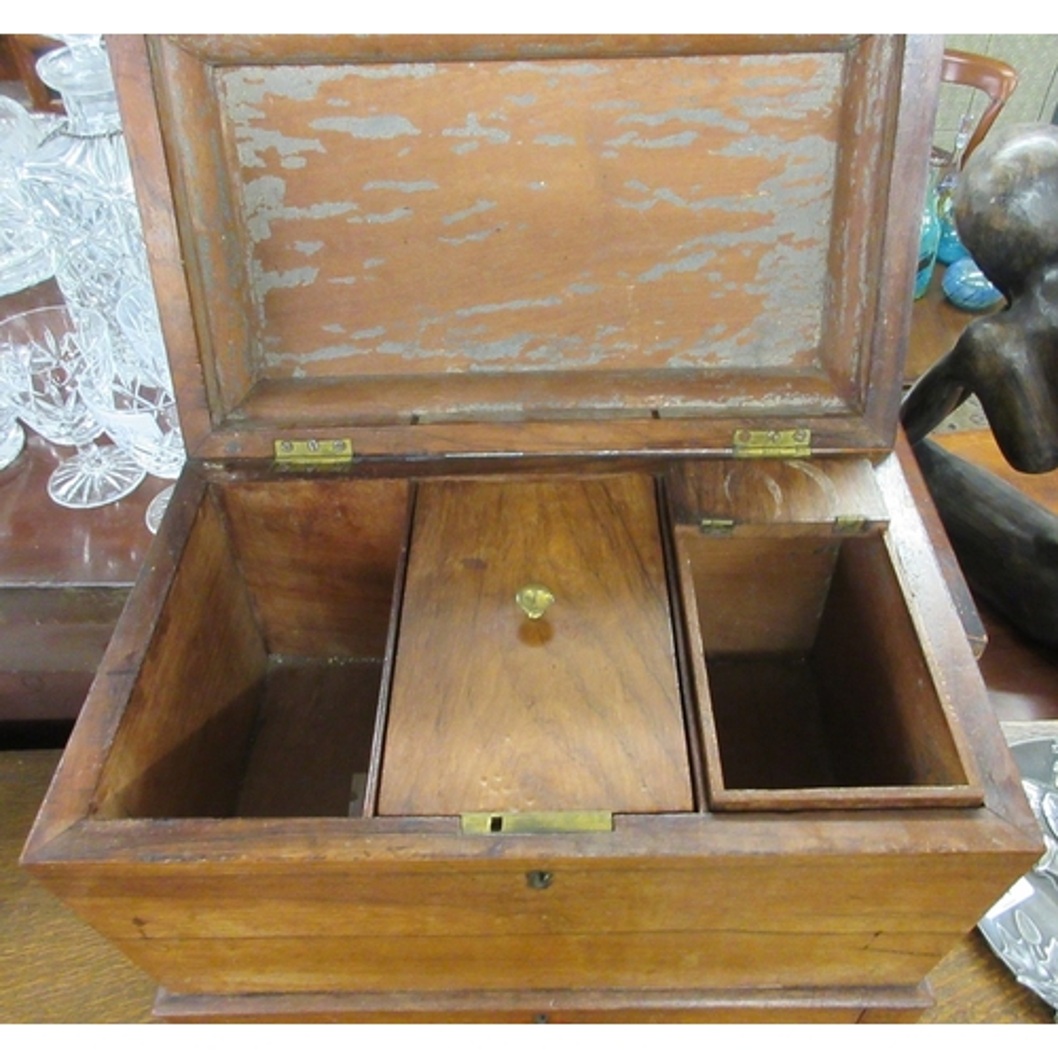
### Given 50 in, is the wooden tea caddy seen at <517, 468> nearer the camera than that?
yes

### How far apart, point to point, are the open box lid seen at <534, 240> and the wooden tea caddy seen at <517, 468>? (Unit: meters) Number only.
0.09

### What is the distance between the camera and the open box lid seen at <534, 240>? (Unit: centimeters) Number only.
57

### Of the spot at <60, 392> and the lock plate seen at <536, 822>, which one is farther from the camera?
spot at <60, 392>

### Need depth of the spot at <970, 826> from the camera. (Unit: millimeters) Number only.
466

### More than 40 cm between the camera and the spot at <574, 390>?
yes

